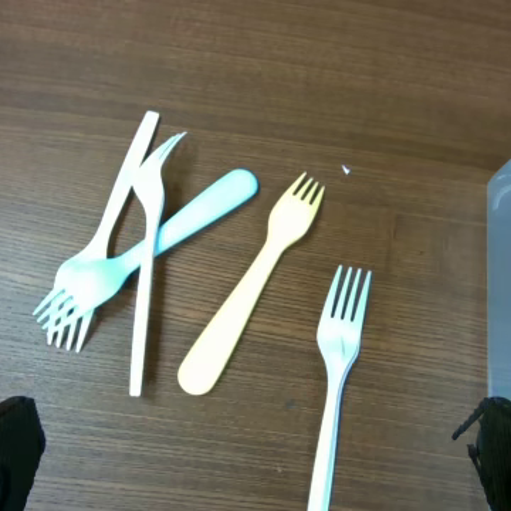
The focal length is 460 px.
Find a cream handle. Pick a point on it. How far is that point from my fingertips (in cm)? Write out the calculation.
Where the fingertips would meet: pixel (257, 420), depth ≈ 9.5 cm
Cream handle: pixel (202, 366), depth ≈ 26.6 cm
Ahead = object depth − fingertip depth = 26.6 − 9.5 = 17.1 cm
Right of the fingertips ≈ -3.4 cm
Down from the fingertips ≈ 3.0 cm
Straight-line distance = √(ahead² + right² + down²) = √(17.1² + (-3.4)² + 3.0²) = 17.7 cm
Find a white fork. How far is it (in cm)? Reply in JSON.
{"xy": [341, 321], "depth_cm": 28.2}
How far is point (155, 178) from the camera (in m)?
0.292
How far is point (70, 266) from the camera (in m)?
0.265
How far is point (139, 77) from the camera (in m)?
0.331
